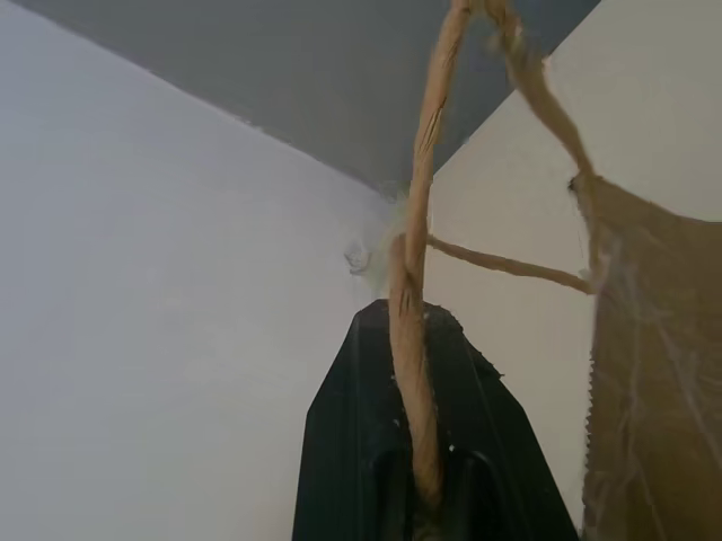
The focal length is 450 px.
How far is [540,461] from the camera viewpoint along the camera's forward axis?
0.060 metres

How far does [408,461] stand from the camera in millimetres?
58

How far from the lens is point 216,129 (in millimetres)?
846

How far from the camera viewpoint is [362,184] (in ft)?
3.183

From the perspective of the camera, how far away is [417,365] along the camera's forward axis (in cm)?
6.6

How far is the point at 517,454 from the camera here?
59 mm

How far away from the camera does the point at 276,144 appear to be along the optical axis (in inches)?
35.56

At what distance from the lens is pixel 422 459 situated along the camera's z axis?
0.193 feet
